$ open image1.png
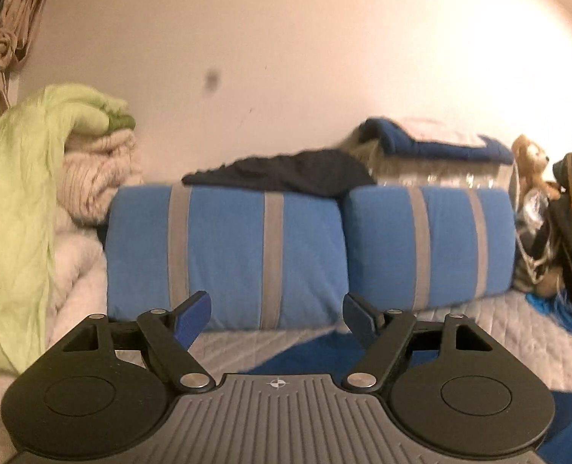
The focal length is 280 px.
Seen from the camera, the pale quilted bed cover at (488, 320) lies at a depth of 53.3 cm.
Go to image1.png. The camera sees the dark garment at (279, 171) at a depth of 63.6 cm.
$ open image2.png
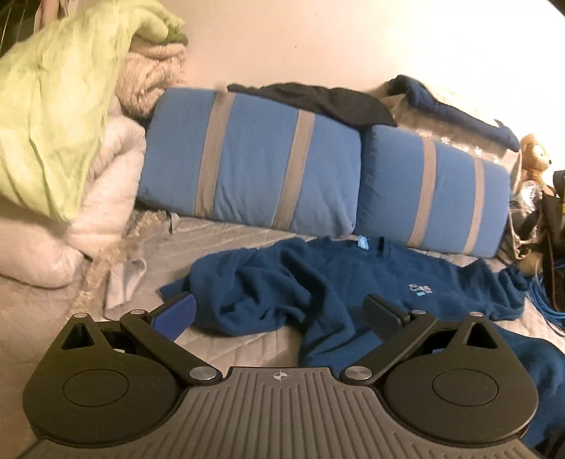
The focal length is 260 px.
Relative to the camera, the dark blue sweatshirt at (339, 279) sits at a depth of 46.5 cm.
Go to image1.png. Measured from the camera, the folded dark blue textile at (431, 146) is 64.5 cm away.
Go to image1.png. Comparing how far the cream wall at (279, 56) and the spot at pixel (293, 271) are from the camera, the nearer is the spot at pixel (293, 271).
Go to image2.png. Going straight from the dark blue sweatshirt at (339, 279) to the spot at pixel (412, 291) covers 16.8 cm.
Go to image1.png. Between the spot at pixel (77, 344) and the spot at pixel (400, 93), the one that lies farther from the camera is the spot at pixel (400, 93).
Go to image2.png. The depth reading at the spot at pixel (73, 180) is 26.1 cm.
